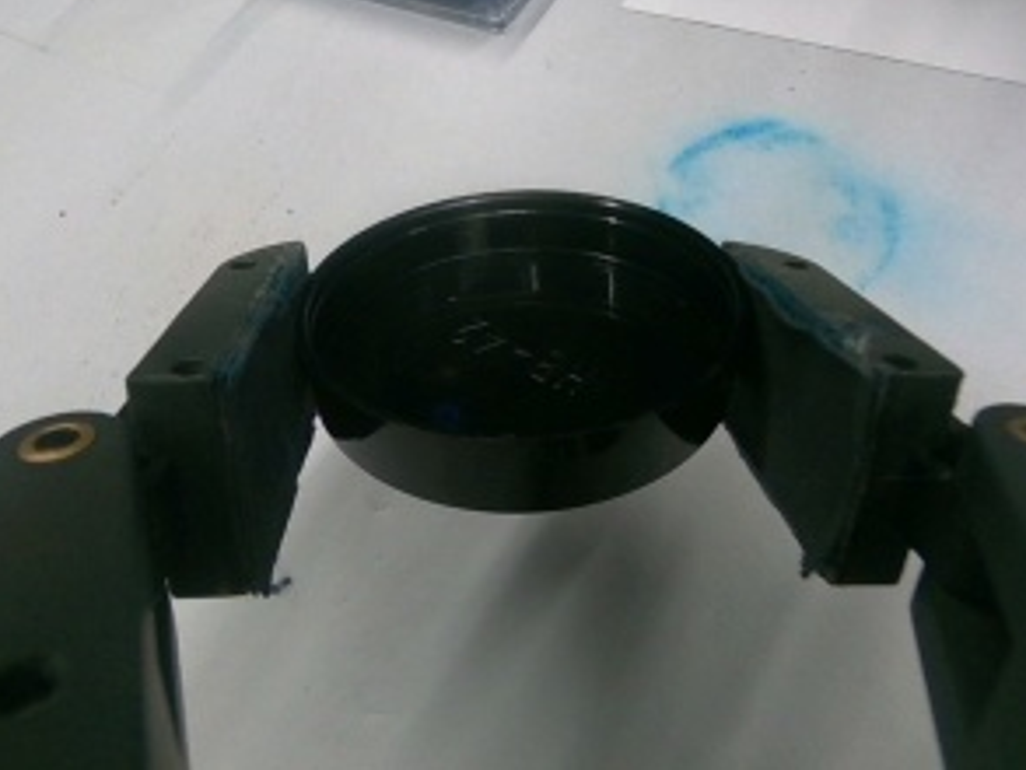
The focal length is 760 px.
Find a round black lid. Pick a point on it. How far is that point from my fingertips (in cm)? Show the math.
Where the fingertips would meet: pixel (506, 317), depth ~ 10.8 cm
Round black lid: pixel (523, 341), depth ~ 9.6 cm
Ahead = object depth - fingertip depth = 9.6 - 10.8 = -1.2 cm
Right of the fingertips ~ 0.2 cm
Down from the fingertips ~ 0.3 cm
Total distance = sqrt(ahead**2 + right**2 + down**2) = sqrt((-1.2)**2 + 0.2**2 + 0.3**2) = 1.3 cm
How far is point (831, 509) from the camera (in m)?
0.071
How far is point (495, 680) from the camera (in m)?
0.127
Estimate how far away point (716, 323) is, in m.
0.087
